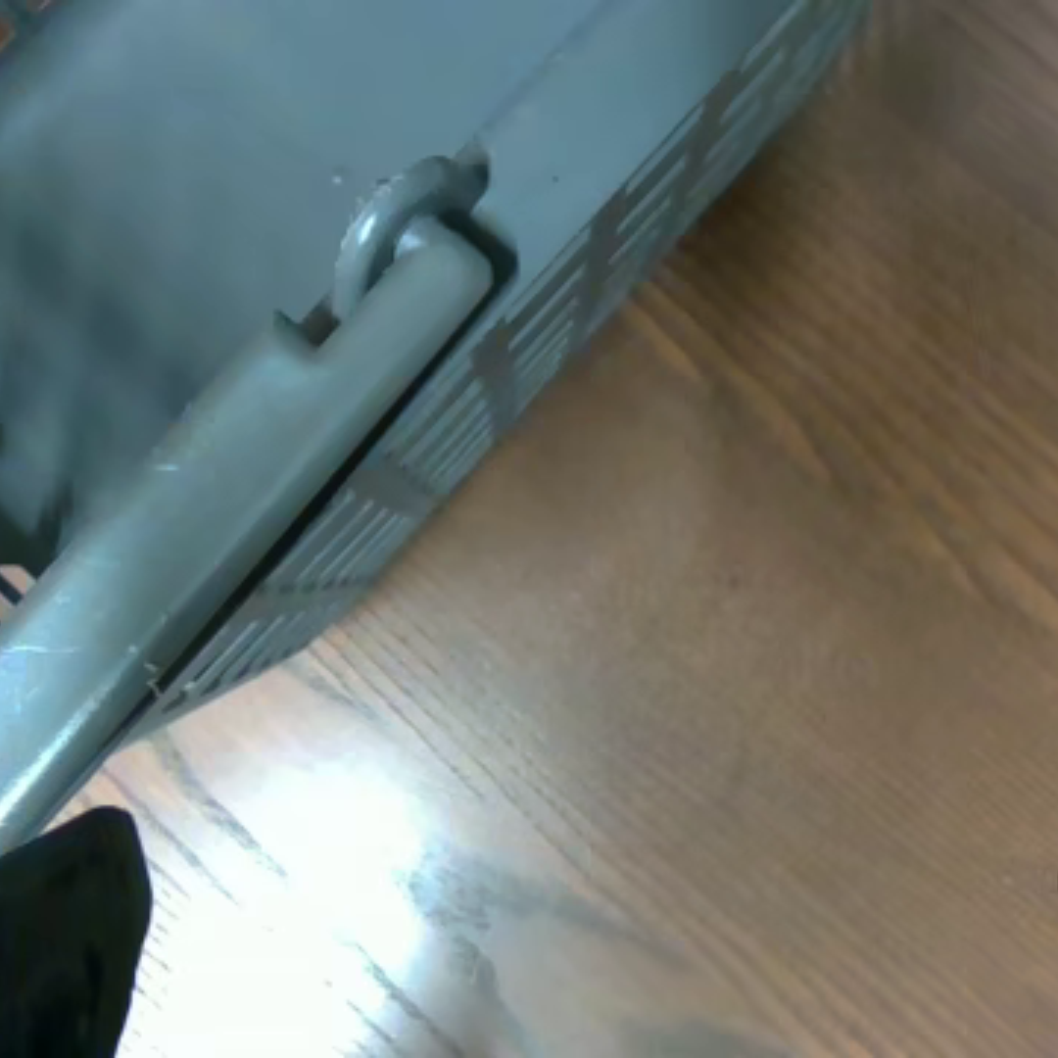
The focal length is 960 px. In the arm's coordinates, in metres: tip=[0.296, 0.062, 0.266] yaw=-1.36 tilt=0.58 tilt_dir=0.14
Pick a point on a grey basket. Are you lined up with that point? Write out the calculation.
Grey basket: at (242, 442)
Where the gripper would land: (561, 708)
Gap right in the picture ≈ -0.049 m
Gap up in the picture ≈ 0.051 m
Picture right, in the arm's axes = (cos(yaw), sin(yaw)) = (cos(-1.36), sin(-1.36)) = (0.209, -0.978)
Picture up, in the arm's axes = (-sin(yaw), cos(yaw)) = (0.978, 0.209)
Move = gap right × picture right + gap up × picture up = -0.049 × (0.209, -0.978) + 0.051 × (0.978, 0.209) = (0.040, 0.059) m
Goal = tip + move = (0.296, 0.062) + (0.040, 0.059) = (0.336, 0.121) m
Distance to move = √(0.040² + 0.059²) = 0.071 m
Lined up (within 0.02 m)? 0.071 ≥ 0.02, so no
